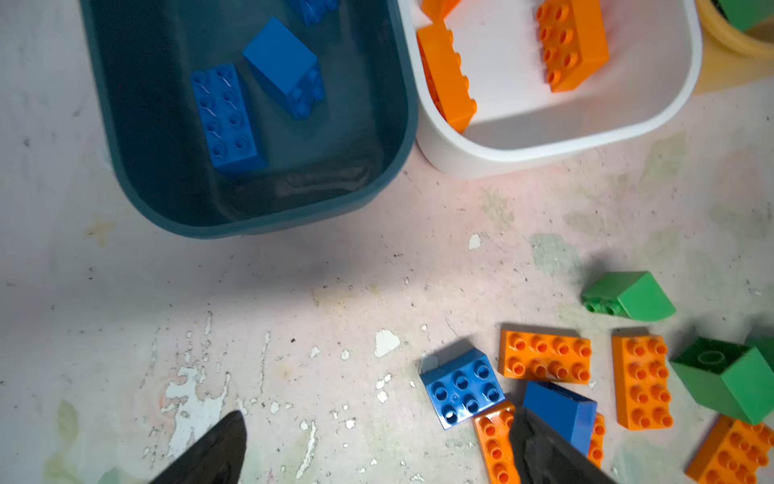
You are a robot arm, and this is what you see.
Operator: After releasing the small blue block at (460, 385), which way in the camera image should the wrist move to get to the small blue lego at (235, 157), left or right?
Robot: left
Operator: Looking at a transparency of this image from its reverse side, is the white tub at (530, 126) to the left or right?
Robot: left
